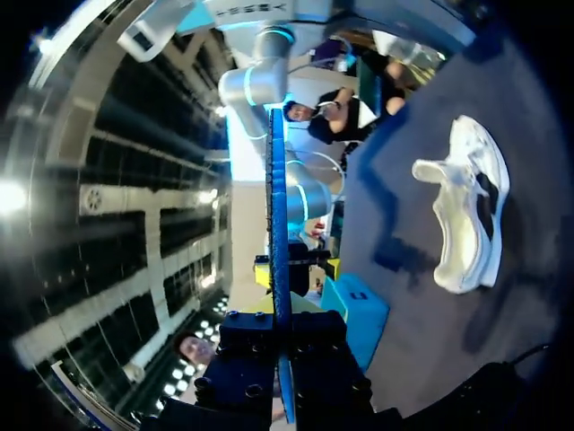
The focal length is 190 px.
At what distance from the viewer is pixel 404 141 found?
0.457 metres

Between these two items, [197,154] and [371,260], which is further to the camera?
[197,154]

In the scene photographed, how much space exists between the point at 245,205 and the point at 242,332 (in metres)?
2.530

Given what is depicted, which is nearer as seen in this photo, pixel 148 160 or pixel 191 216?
pixel 148 160

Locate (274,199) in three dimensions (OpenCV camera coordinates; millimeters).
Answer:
(-5, -9, 85)

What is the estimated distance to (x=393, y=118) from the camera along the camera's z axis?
0.513m

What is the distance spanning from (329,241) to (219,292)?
5.416 m

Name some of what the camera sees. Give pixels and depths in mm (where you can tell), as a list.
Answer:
- insole [277,225]: 84 mm
- shoe [466,216]

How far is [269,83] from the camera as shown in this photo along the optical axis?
39.3 cm

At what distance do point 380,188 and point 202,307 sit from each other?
21.289ft

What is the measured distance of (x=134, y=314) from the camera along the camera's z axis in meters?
2.743

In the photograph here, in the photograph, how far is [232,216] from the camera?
2.580 metres

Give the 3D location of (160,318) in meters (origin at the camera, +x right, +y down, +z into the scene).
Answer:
(-3.157, 2.499, 3.570)

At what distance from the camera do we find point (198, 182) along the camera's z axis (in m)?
4.928

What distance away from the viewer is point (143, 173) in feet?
10.027

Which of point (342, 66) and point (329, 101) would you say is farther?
point (342, 66)

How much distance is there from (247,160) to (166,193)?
2.919 metres

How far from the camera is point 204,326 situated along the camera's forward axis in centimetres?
493.4
